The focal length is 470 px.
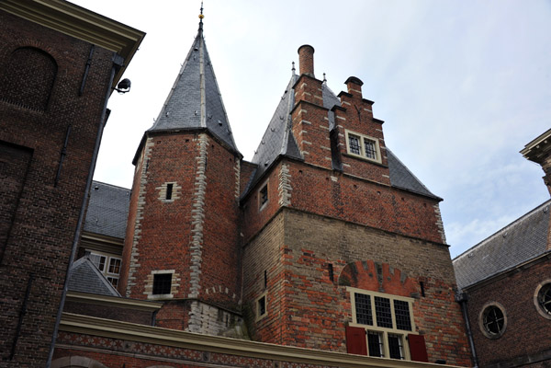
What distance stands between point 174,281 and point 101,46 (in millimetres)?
9140

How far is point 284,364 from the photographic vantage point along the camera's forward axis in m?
13.7

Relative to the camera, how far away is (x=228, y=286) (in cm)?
1934

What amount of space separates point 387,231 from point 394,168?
432 centimetres

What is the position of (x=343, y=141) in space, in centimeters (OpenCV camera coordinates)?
(312, -195, 2136)

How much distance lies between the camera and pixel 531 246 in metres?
20.4

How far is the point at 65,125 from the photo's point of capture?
11.9 m

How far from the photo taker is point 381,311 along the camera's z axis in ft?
58.5

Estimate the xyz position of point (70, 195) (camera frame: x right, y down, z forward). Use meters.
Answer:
(-4.86, 0.27, 11.09)

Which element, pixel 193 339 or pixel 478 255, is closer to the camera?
pixel 193 339

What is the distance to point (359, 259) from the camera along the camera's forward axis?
18547mm

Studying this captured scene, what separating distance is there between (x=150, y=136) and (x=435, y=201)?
13854mm

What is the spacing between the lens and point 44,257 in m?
10.2

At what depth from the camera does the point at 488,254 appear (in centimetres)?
2394

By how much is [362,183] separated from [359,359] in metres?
8.03

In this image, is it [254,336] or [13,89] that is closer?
[13,89]

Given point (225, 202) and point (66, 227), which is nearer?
point (66, 227)

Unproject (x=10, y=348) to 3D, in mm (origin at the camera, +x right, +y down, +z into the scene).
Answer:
(-5132, 3175, 9070)

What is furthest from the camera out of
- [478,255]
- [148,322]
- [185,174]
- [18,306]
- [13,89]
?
[478,255]

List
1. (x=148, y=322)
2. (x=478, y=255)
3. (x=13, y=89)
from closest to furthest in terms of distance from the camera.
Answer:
(x=13, y=89) < (x=148, y=322) < (x=478, y=255)

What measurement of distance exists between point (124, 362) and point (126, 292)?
7.32 meters

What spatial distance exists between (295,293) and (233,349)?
4.01m

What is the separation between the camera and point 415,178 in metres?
23.2
